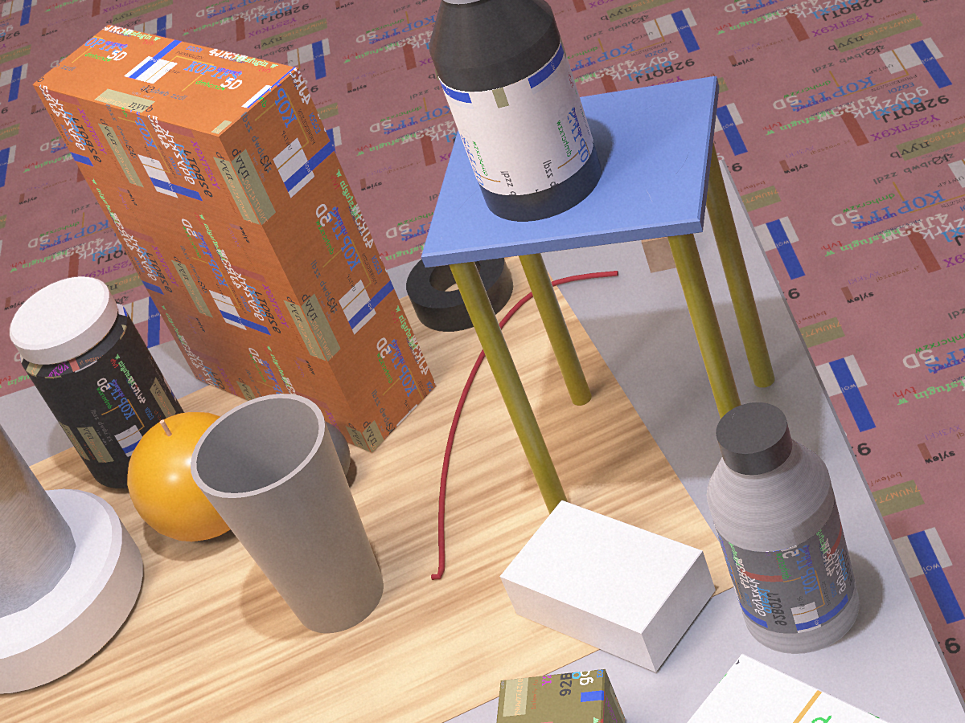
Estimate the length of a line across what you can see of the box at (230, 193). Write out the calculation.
Actual size: about 26.0 cm
Opposite edges: (141, 32), (373, 451)
Size in pixels = sqrt((373 - 141)^2 + (451 - 32)^2) = 479 px
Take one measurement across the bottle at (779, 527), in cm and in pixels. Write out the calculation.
Actual size: about 5.2 cm
Opposite edges: (720, 545), (837, 510)
Size in pixels = sqrt((837 - 720)^2 + (545 - 510)^2) = 122 px
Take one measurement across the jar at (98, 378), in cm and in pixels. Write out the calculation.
Actual size: about 6.3 cm
Opposite edges: (51, 409), (147, 348)
Size in pixels = sqrt((147 - 51)^2 + (409 - 348)^2) = 114 px
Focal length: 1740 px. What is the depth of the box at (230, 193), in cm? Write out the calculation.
Distance = focal length * actual size / size in pixels = 1740 * 26.0 / 479 = 94.4 cm
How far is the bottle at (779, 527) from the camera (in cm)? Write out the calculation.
Distance = focal length * actual size / size in pixels = 1740 * 5.2 / 122 = 74.2 cm
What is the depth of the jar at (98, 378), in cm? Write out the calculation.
Distance = focal length * actual size / size in pixels = 1740 * 6.3 / 114 = 96.2 cm
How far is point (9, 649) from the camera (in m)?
0.89
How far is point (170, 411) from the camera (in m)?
1.00
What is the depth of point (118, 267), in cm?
246.6
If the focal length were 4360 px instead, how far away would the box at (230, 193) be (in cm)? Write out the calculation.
Distance = focal length * actual size / size in pixels = 4360 * 26.0 / 479 = 236.7 cm
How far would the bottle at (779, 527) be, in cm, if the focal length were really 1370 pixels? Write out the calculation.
Distance = focal length * actual size / size in pixels = 1370 * 5.2 / 122 = 58.4 cm
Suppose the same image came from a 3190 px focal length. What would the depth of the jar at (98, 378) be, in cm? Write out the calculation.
Distance = focal length * actual size / size in pixels = 3190 * 6.3 / 114 = 176.3 cm
